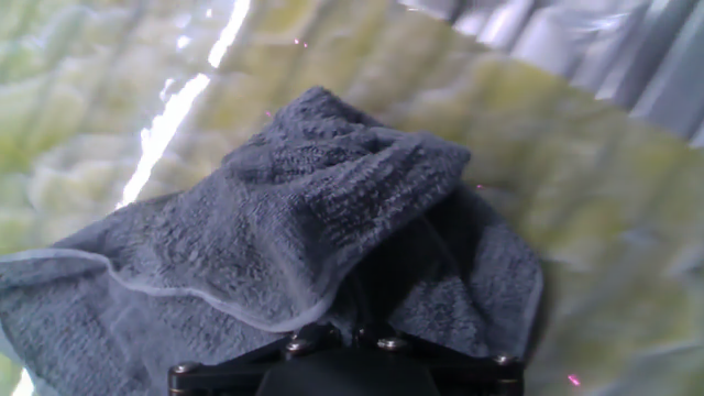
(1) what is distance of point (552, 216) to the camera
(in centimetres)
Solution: 30.2
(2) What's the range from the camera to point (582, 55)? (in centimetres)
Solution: 29.8
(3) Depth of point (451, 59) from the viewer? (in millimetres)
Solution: 311
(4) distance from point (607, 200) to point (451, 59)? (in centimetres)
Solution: 12.6
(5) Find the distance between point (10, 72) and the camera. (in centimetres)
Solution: 36.5
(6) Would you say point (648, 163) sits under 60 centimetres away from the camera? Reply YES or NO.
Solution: YES
